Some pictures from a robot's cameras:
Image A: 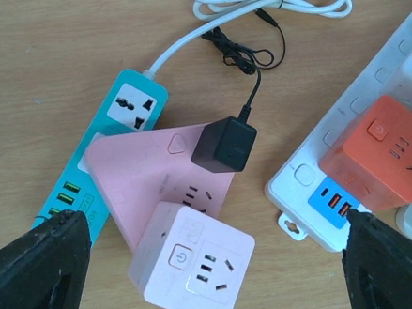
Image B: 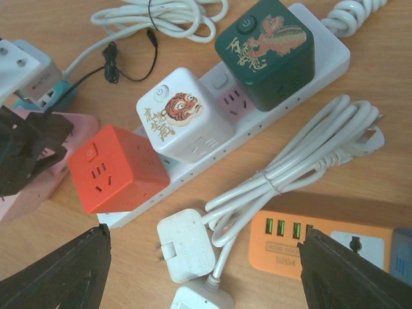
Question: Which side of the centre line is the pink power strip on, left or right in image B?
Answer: left

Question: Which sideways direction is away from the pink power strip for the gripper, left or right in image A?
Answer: right

